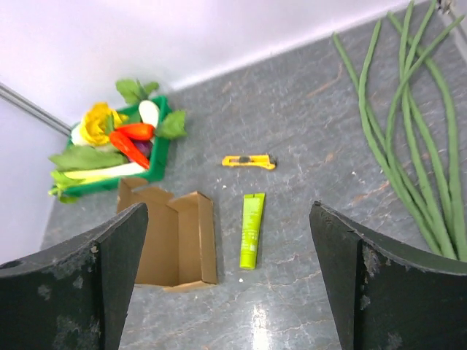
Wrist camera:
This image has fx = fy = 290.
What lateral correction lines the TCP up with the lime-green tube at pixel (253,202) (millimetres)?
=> 48 mm right
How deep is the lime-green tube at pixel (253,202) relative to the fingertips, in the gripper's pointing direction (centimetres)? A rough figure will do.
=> around 24 cm
